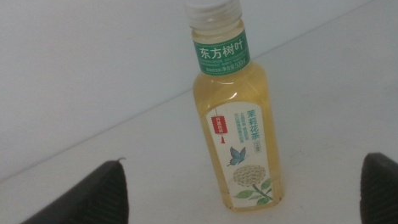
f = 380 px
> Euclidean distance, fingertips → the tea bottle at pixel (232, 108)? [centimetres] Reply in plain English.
The tea bottle at pixel (232, 108) is 17.1 centimeters away.
